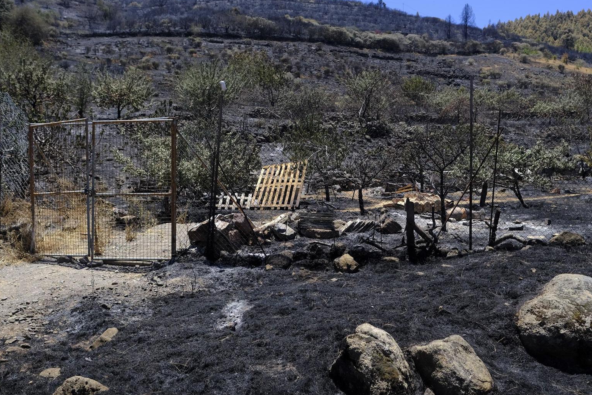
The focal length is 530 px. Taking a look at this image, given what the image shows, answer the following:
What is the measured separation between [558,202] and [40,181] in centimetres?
1260

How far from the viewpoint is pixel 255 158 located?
47.4 feet

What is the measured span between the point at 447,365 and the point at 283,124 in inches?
863

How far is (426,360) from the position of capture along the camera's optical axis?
4123mm

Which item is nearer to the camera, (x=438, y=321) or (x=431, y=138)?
(x=438, y=321)

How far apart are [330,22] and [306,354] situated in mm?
75603

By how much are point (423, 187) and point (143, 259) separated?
8461mm

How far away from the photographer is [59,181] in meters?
10.2

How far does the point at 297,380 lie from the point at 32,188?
5.69 metres

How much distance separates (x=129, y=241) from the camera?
8.77m

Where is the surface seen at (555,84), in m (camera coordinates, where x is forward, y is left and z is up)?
(43.12, -21.64, 9.40)

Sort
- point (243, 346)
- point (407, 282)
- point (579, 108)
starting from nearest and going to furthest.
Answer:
1. point (243, 346)
2. point (407, 282)
3. point (579, 108)

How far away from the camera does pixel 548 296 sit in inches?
182

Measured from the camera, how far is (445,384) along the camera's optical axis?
155 inches

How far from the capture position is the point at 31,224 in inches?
325

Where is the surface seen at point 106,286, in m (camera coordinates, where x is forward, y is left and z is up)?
(6.69, 2.29, -1.07)

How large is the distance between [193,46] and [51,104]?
29663 mm

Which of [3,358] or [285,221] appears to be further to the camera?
[285,221]

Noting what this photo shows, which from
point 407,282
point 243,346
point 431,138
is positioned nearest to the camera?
point 243,346

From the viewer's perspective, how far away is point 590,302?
4377mm

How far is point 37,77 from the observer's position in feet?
59.6

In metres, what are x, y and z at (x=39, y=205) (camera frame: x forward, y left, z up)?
(10.14, 4.72, -0.14)
